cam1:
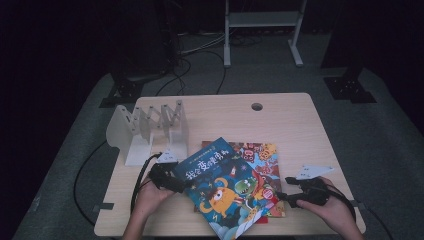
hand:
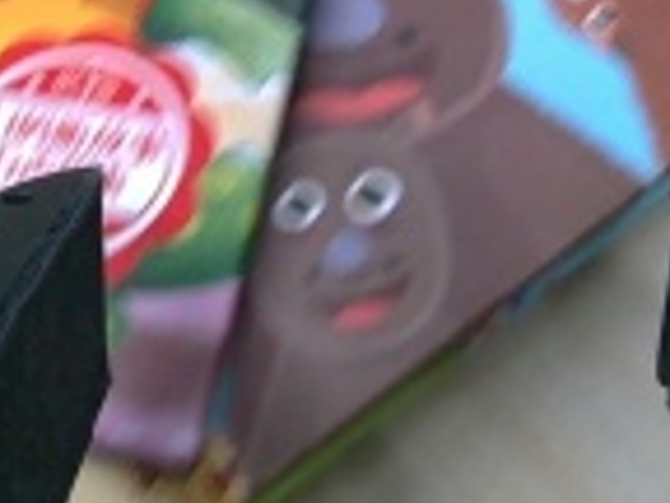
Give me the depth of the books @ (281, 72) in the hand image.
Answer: approx. 0.13 metres
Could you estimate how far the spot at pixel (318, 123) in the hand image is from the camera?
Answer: approx. 0.13 metres
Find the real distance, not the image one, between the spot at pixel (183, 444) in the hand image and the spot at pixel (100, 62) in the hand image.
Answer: approx. 0.05 metres
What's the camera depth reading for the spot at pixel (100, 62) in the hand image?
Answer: approx. 0.13 metres
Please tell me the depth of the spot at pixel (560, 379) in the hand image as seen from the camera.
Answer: approx. 0.15 metres
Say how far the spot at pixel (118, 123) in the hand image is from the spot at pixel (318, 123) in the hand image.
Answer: approx. 0.03 metres
